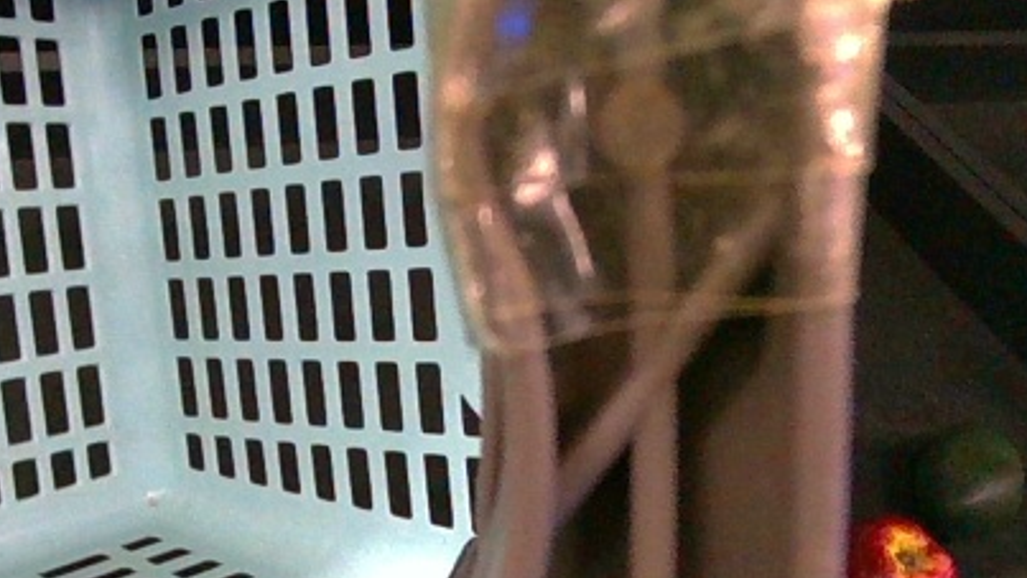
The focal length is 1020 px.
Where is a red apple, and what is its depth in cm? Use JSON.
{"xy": [900, 571], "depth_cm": 54.6}
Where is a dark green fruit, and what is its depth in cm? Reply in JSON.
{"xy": [969, 474], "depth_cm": 67.4}
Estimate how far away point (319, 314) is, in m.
0.30
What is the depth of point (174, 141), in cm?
32.3
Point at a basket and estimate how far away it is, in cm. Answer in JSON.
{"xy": [47, 423], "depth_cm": 33.1}
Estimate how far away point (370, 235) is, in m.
0.29
